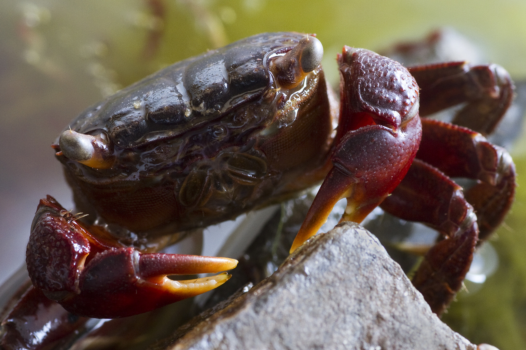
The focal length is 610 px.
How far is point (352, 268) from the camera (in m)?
0.052
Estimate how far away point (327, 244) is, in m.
0.053
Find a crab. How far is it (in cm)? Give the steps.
Position in the image: (265, 161)
Endpoints: (37, 209), (497, 121)
Apparent size = sqrt((497 - 37)^2 + (209 - 121)^2) = 468 px
Actual size ≈ 4.8 cm
Depth = focal length * actual size / apparent size = 610 * 4.8 / 468 = 6.3 cm
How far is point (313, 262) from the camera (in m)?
0.052
